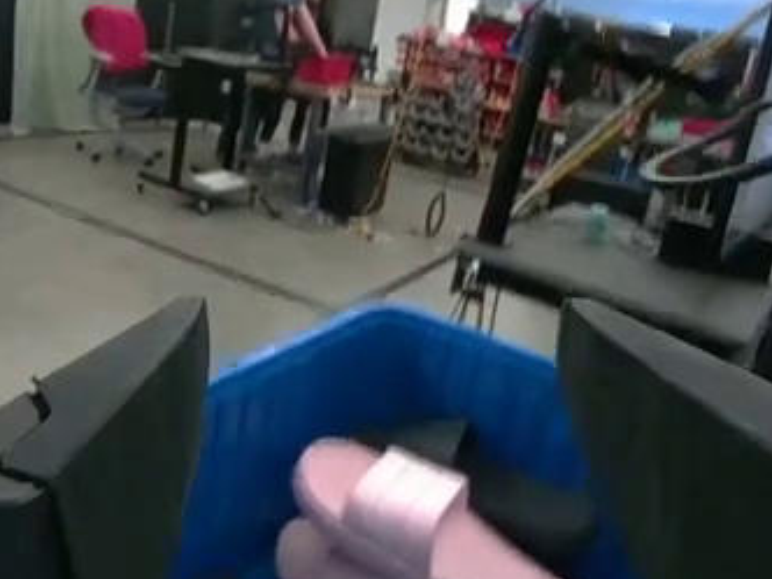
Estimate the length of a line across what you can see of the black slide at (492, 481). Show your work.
Actual size: about 18.0 cm
Opposite edges: (410, 425), (584, 545)
Apparent size = sqrt((584 - 410)^2 + (545 - 425)^2) = 211 px
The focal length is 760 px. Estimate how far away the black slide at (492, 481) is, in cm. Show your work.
Distance from the camera = focal length * actual size / apparent size = 760 * 18.0 / 211 = 64.8 cm
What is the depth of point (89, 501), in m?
0.063
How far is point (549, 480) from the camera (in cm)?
67.6
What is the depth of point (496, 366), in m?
0.719
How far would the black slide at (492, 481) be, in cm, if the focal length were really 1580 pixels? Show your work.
Distance from the camera = focal length * actual size / apparent size = 1580 * 18.0 / 211 = 134.8 cm
